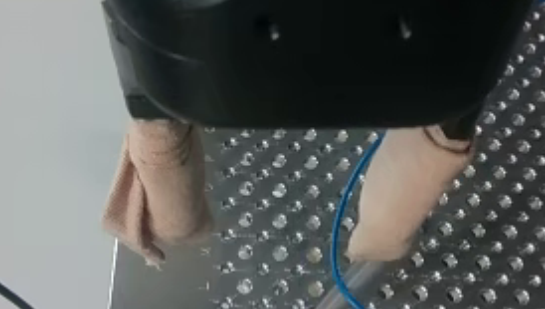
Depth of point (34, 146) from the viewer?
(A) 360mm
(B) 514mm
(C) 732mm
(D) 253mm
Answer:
(A) 360mm
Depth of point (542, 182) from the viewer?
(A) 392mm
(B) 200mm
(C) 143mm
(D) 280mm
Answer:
(A) 392mm
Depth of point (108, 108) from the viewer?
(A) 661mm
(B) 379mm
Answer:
(B) 379mm
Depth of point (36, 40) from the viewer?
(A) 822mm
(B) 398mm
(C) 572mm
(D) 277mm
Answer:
(B) 398mm
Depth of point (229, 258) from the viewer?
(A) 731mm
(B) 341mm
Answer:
(B) 341mm
